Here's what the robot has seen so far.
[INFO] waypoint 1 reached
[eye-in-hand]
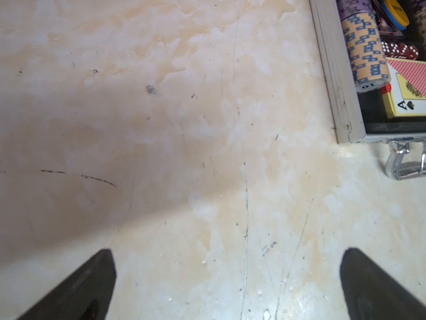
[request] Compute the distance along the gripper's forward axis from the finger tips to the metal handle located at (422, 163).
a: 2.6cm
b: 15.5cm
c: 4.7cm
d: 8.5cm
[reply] b
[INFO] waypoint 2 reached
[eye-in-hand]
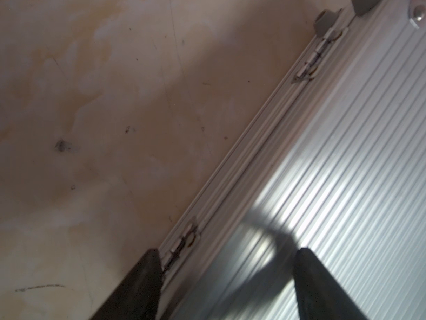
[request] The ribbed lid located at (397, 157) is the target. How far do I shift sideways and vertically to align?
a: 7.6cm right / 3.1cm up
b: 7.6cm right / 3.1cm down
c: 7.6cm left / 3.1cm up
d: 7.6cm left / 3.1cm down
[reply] a
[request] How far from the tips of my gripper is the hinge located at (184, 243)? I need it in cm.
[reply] 2.0cm.
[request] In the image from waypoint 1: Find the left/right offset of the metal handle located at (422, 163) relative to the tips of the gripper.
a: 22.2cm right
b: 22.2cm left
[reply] a
